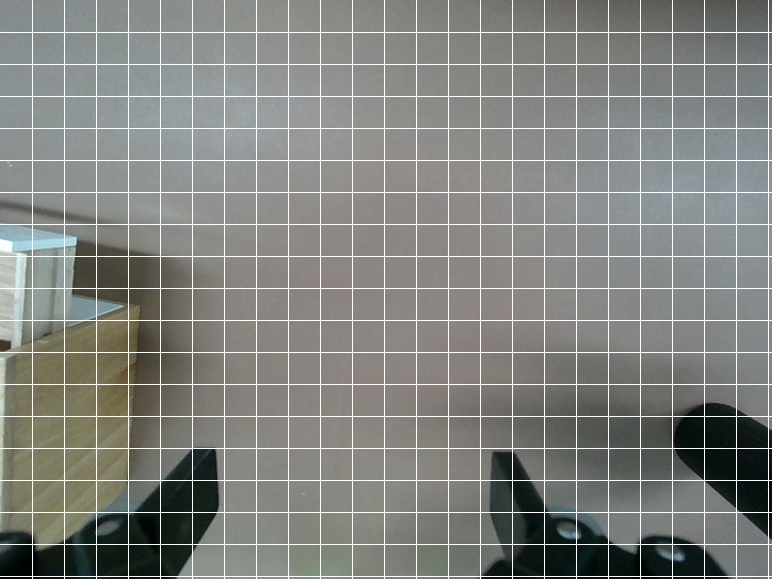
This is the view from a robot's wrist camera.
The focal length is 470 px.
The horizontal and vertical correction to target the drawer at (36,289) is 30 centimeters to the left and 3 centimeters up.
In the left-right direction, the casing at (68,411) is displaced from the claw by 31 centimeters to the left.
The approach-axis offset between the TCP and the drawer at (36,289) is 25 centimeters.
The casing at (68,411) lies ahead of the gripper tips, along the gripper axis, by 30 centimeters.
